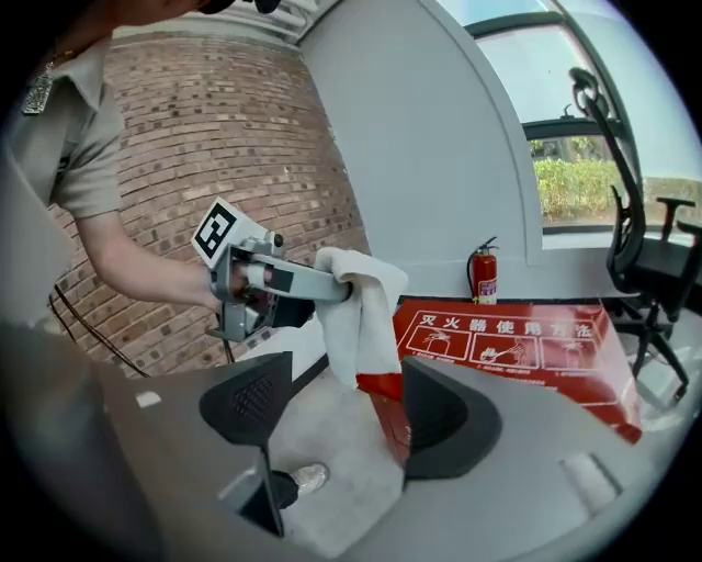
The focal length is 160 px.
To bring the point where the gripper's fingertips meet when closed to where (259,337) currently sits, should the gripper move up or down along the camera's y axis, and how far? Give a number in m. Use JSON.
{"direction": "down", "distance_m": 0.245}

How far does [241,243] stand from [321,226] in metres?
0.89

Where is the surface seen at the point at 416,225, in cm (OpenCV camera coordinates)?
(45.3, -32.9, 101.8)

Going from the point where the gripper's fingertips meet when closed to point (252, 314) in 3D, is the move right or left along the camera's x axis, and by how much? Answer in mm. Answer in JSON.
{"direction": "left", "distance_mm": 97}

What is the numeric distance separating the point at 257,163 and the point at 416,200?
939mm

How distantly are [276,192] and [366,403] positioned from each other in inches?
44.39

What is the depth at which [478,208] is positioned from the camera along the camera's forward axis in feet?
2.40

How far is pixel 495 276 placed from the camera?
0.67 m

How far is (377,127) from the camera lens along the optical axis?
2.858ft

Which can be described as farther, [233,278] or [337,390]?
[337,390]

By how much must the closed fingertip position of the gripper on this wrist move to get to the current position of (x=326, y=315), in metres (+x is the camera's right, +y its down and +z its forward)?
(-0.016, -0.009, 0.071)

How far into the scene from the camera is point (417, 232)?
1.03 metres

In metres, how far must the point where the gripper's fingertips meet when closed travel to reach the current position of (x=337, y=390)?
0.83

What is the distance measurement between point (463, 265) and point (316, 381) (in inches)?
43.85

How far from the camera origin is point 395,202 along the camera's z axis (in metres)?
1.04

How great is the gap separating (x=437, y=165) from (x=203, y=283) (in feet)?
3.68

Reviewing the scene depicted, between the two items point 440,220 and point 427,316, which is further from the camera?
point 440,220

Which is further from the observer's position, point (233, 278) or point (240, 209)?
point (240, 209)

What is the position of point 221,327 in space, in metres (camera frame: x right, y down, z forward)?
(-0.150, 0.062, 0.165)

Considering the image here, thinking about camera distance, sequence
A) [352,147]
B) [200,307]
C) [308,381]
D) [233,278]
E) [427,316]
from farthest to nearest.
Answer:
[352,147]
[308,381]
[200,307]
[427,316]
[233,278]

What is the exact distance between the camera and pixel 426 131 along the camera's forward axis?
719mm

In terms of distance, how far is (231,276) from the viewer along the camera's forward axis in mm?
146

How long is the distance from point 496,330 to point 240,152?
3.634ft

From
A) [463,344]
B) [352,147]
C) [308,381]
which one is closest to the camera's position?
[463,344]

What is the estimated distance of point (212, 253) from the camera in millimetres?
141

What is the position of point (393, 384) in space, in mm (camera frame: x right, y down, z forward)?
(58, 138, 184)

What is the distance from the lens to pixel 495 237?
667mm
